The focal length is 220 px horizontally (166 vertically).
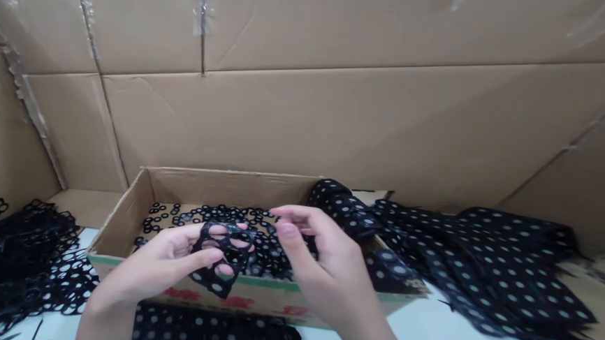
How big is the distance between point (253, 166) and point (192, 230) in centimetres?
40.8

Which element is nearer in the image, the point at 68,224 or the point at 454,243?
the point at 68,224

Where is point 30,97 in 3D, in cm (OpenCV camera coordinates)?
(-56.8, -21.8, 27.8)

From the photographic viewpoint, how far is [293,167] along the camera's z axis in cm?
63.8

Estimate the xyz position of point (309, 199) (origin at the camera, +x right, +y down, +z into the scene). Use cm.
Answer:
(1.1, 8.7, 56.3)

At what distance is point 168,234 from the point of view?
186 millimetres

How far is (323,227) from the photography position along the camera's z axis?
224 millimetres

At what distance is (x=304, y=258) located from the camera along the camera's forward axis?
8.03 inches

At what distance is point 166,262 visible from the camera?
169 millimetres

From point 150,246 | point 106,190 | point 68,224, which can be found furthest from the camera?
point 106,190

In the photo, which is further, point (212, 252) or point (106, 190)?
point (106, 190)

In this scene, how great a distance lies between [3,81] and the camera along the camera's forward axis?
214mm

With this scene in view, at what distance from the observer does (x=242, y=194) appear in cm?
55.6

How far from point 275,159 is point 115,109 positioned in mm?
426

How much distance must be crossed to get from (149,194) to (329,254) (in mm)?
442

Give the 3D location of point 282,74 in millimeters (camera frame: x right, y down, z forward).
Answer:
(-32, -241, 449)

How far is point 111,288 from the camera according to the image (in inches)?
5.60

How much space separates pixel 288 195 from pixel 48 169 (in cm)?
64.9

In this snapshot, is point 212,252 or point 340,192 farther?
point 340,192

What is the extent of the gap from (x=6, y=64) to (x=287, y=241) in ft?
2.062

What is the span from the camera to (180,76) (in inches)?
14.85

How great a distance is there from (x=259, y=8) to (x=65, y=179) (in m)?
0.729

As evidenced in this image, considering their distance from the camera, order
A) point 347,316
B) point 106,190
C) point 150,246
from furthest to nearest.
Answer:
point 106,190 → point 347,316 → point 150,246
